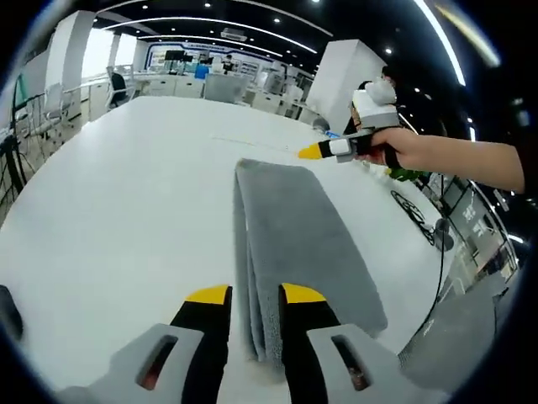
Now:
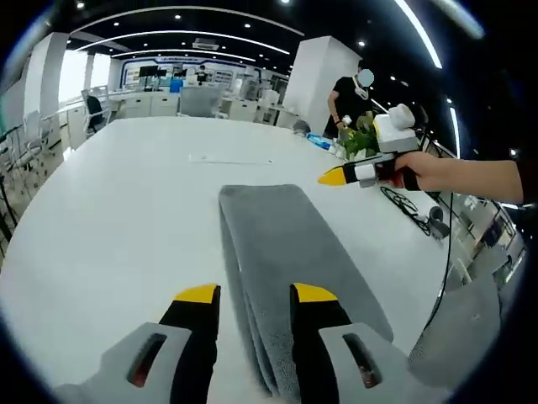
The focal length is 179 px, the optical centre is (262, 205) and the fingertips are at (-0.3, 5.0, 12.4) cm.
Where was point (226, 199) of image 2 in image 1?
[242, 170]
